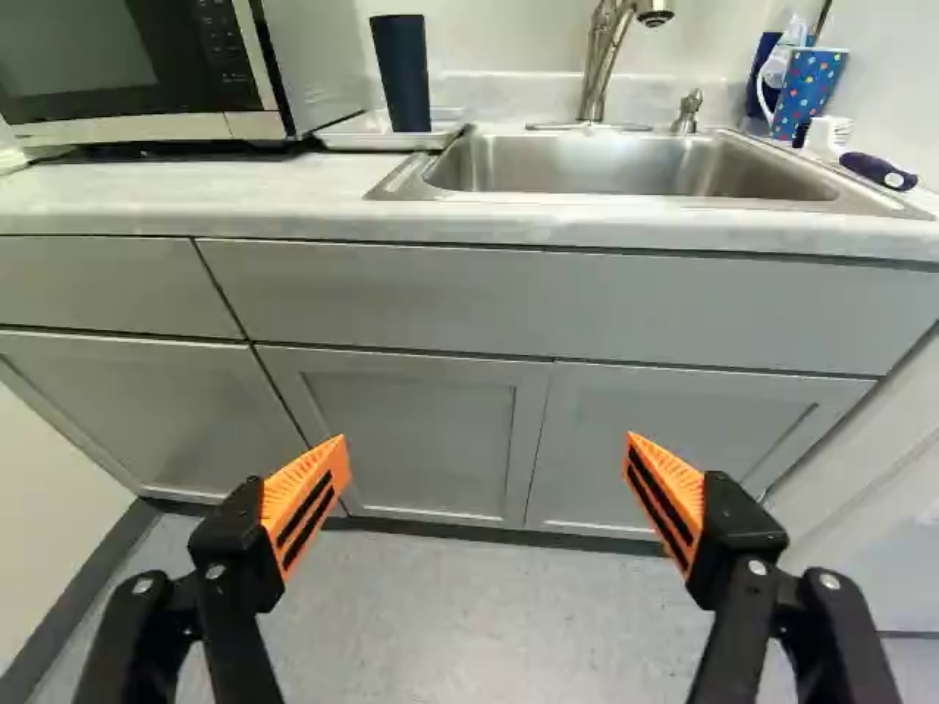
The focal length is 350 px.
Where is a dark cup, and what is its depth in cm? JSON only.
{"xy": [399, 35], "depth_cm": 52.9}
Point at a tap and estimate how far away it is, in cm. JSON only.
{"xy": [605, 30], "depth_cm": 66.9}
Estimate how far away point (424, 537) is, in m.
0.940
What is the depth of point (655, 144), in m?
0.690
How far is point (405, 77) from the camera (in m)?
0.567
